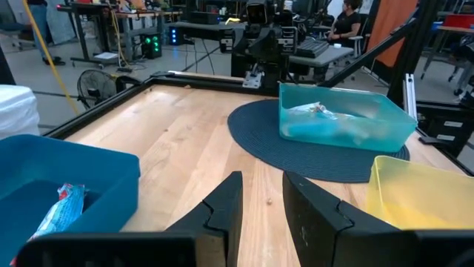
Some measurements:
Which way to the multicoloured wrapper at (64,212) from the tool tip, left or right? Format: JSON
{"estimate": "left"}
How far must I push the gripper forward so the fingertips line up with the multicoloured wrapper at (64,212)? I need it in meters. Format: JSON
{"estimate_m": 0.108}
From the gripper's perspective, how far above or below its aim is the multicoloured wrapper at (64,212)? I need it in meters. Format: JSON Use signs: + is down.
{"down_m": 0.104}
